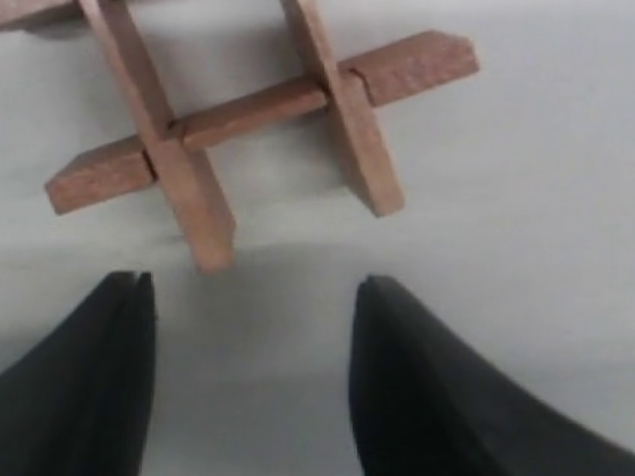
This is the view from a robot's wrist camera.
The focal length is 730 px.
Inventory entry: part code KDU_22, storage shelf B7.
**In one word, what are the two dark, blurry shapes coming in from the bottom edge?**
Fingers

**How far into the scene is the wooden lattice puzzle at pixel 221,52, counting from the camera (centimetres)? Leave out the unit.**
13.7

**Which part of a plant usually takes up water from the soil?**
The roots

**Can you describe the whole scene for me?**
Several reddish-brown sticks cross and fit together in a lattice on a plain, pale grey surface. The lattice runs out of view at the top left. Two dark, blurry gripper fingers reach in from the bottom edge.

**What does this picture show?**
It shows crossed reddish-brown sticks joined in a lattice on a pale surface, with a dark gripper close by.

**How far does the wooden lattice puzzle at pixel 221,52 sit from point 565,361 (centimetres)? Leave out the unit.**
9.4

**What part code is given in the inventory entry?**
KDU_22

